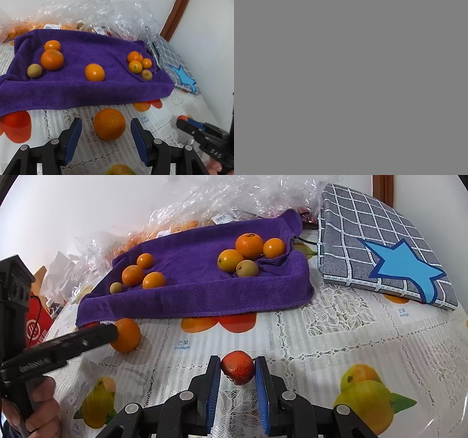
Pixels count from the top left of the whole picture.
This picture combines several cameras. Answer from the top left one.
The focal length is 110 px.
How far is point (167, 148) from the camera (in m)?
0.06
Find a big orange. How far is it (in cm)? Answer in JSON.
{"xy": [109, 124], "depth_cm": 12.0}
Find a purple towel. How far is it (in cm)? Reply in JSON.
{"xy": [75, 89], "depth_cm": 13.3}
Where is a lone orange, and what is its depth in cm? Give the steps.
Position in the image: (94, 72)
Edges: (84, 72), (105, 72)
Size in pixels = 105 − 84 = 21 px
Actual size ≈ 3.2 cm
Distance from the camera = focal length × actual size ÷ size in pixels = 110 × 3.2 ÷ 21 = 16.8 cm
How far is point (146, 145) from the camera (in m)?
0.07
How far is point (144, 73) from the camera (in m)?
0.24
